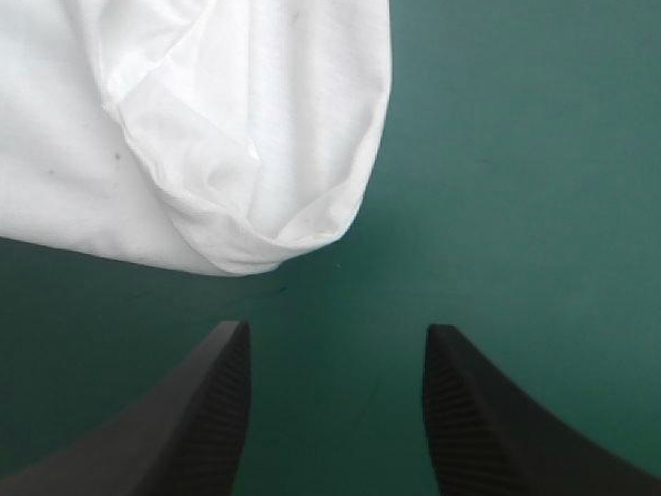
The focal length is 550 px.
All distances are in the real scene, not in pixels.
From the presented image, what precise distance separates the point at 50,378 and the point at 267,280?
3.99 inches

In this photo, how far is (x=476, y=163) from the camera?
0.227 metres

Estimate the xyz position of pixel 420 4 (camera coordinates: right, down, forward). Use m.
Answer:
(0.036, -0.098, 0.217)

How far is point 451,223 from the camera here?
0.761ft

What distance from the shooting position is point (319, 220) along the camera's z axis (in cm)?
22.3

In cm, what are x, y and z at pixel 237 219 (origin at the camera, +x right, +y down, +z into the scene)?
(-3.6, -1.1, 21.5)

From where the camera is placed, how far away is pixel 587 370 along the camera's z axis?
0.794 feet

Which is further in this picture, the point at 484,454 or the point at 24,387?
the point at 24,387

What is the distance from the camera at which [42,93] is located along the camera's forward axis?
212 millimetres

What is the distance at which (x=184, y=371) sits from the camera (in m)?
0.096

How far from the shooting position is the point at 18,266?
0.755 feet

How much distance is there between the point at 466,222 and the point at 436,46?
74 mm

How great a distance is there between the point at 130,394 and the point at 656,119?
0.817 ft

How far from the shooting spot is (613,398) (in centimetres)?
24.4

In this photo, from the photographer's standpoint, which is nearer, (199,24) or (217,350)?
(217,350)

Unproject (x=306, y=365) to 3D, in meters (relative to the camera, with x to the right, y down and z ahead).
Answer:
(-0.010, 0.051, 0.240)

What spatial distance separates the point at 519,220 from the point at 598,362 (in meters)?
0.072

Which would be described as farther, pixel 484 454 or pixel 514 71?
pixel 514 71

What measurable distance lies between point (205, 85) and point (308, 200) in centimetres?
6.1

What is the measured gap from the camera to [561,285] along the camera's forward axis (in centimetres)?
23.6

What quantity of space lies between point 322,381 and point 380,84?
127mm
